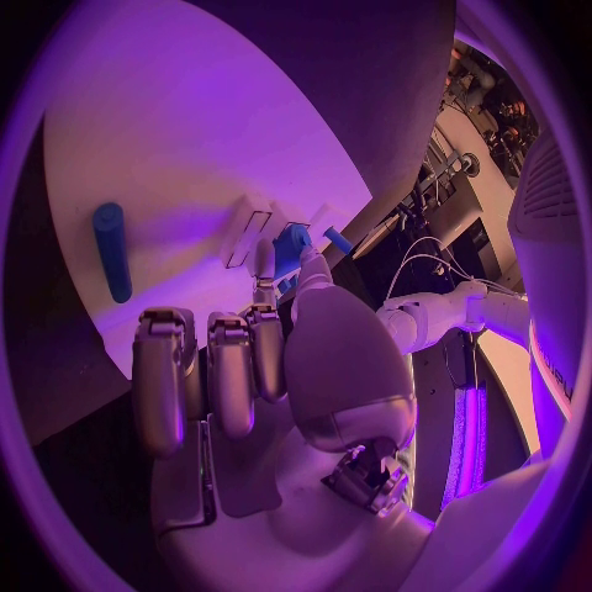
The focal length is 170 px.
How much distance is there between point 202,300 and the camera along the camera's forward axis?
0.172 m

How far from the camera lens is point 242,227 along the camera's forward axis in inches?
4.31

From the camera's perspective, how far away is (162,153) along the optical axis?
48mm

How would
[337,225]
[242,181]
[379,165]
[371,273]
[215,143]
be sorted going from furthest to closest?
[371,273] > [337,225] > [379,165] > [242,181] > [215,143]

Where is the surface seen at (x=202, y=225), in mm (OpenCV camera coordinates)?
(-59, -37, 97)

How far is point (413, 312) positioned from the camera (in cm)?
31.8

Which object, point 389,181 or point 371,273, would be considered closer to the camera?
point 389,181

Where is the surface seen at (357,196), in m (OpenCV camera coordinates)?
(0.102, -0.123, 0.230)

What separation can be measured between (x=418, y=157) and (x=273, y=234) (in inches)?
14.98

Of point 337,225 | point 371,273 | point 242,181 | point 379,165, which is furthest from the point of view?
point 371,273

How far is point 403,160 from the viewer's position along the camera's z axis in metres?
0.231

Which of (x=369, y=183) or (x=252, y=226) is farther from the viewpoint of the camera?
(x=369, y=183)

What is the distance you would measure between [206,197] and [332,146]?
0.102m

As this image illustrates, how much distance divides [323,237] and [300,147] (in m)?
0.173

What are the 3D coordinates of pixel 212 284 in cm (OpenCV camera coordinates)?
(-8.3, -0.9, 16.3)

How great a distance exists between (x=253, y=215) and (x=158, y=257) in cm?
6.8

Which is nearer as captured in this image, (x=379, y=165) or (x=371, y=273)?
(x=379, y=165)

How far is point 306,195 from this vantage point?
14.8cm

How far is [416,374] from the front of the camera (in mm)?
2090

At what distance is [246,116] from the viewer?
2.38 inches

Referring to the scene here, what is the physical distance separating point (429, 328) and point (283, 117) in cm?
42.5

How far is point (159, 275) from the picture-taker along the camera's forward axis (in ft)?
0.324
